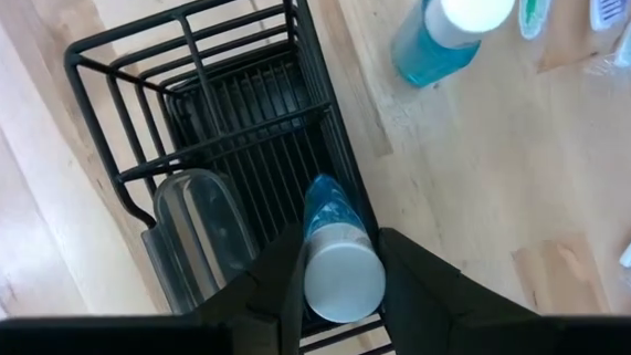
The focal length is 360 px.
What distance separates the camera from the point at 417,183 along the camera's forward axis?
0.717ft

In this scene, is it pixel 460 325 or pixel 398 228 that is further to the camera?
pixel 398 228

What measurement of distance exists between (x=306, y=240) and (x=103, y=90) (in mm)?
198

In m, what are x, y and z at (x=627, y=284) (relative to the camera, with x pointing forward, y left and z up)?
(0.217, -0.188, -0.065)

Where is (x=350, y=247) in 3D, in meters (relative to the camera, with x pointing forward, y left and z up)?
(0.085, -0.008, -0.016)

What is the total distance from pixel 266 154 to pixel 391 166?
0.077 m

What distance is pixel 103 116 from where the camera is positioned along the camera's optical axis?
0.225 m

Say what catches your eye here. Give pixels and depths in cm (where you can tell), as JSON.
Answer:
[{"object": "black wire-mesh toothbrushing station", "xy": [228, 143]}, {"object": "blue bottle", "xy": [340, 267], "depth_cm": 8.5}]

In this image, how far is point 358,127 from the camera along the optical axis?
0.712 ft

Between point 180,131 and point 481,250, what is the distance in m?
0.201

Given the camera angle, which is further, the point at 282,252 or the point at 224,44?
the point at 224,44

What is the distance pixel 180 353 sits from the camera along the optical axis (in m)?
0.035

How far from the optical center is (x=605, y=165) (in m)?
0.210

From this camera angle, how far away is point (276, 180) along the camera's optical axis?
222 mm

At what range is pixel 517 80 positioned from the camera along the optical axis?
210 millimetres

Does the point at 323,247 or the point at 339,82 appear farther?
the point at 339,82

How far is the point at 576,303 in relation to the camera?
22.2 centimetres

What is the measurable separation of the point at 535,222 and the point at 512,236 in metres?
0.016
